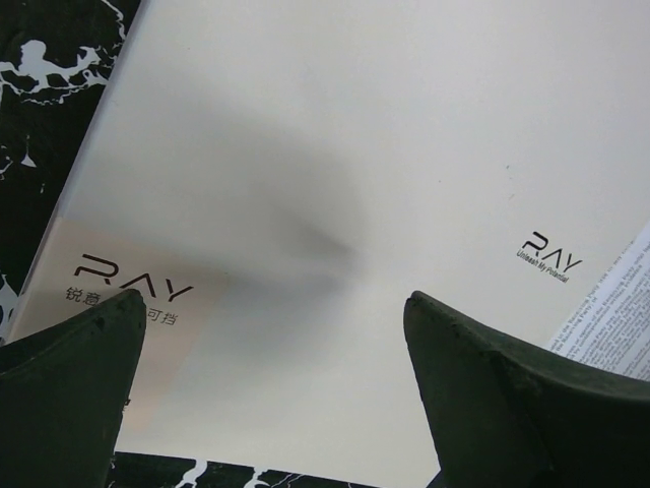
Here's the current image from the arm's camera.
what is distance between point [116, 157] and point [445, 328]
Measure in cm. 10.5 cm
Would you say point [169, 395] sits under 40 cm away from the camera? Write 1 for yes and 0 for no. 1
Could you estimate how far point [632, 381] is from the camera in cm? 8.2 cm
